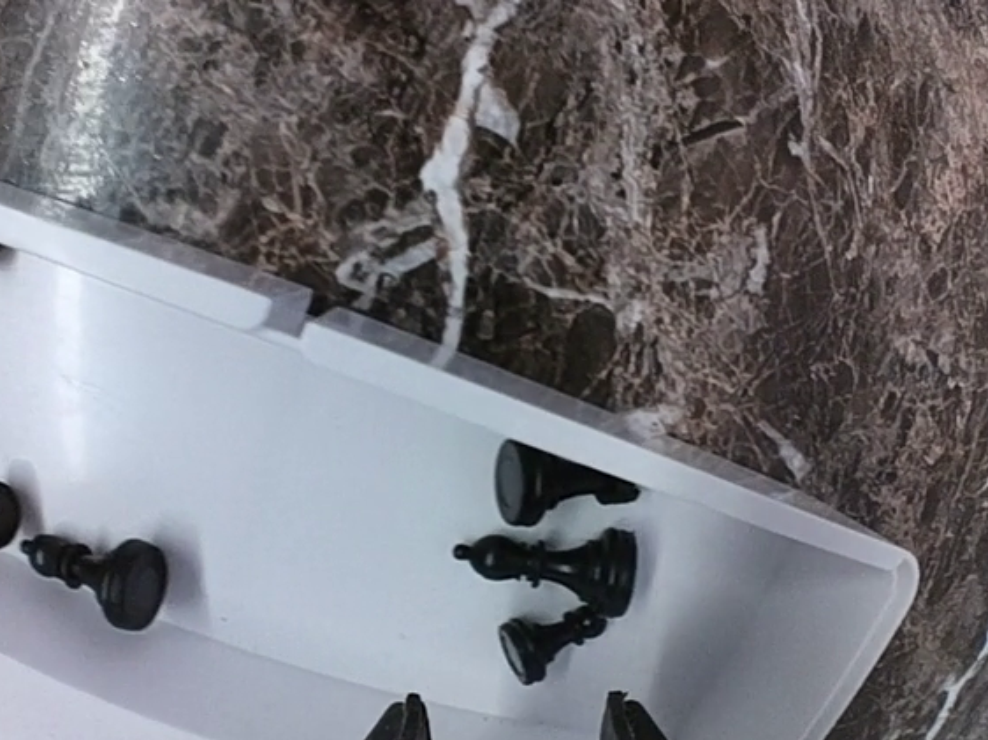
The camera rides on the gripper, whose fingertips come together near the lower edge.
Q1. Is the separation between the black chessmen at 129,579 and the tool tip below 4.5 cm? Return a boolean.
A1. false

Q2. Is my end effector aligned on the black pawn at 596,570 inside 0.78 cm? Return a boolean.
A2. false

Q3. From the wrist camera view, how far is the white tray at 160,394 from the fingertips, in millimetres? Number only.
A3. 92

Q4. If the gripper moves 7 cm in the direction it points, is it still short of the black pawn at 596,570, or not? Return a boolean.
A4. false

